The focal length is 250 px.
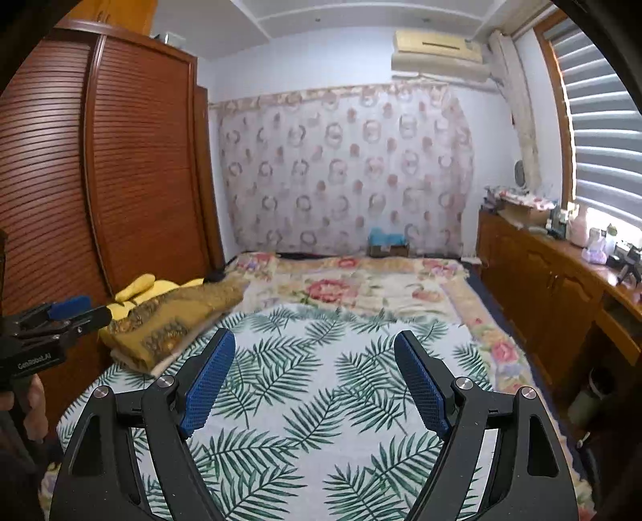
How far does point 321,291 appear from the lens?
1.187 metres

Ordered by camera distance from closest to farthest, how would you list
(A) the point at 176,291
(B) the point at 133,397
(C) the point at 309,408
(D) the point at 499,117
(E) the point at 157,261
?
(B) the point at 133,397, (C) the point at 309,408, (A) the point at 176,291, (E) the point at 157,261, (D) the point at 499,117

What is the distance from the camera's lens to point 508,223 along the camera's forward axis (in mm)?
1345

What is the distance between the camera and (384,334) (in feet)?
1.416

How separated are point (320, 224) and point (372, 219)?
0.461 meters

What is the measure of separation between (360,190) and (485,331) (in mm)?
1557

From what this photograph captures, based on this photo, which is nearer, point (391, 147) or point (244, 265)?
point (244, 265)

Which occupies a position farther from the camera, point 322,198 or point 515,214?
point 322,198

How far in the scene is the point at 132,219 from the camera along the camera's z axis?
0.837m

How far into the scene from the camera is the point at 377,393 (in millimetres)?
310

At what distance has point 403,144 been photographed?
70.02 inches

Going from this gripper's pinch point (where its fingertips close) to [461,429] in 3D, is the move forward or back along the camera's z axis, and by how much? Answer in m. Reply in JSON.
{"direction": "back", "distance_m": 0.077}

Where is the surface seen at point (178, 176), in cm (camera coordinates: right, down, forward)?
(-71.7, -47.7, 110.8)

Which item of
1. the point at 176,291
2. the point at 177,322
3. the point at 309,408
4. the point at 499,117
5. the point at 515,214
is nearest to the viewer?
the point at 309,408

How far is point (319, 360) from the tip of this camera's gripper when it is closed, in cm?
28.4

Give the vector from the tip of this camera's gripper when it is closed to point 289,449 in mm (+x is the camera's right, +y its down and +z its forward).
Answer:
(-31, 185, 108)

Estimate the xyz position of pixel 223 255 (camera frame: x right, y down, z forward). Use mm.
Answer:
(-903, -104, 2348)

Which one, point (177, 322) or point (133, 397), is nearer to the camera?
point (133, 397)

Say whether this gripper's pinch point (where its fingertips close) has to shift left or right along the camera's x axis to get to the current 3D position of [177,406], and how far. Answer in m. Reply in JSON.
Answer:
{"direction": "left", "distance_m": 0.049}

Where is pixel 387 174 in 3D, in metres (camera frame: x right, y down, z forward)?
(0.617, -0.770, 1.910)

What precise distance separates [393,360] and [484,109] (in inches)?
91.73

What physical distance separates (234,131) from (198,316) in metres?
2.112

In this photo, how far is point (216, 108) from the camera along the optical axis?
1919 mm

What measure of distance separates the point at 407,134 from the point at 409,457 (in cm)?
212.0

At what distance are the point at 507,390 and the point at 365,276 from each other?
0.930 meters

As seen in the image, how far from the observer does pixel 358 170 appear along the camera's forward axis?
1.951 metres

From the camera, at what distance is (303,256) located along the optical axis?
5.260 feet
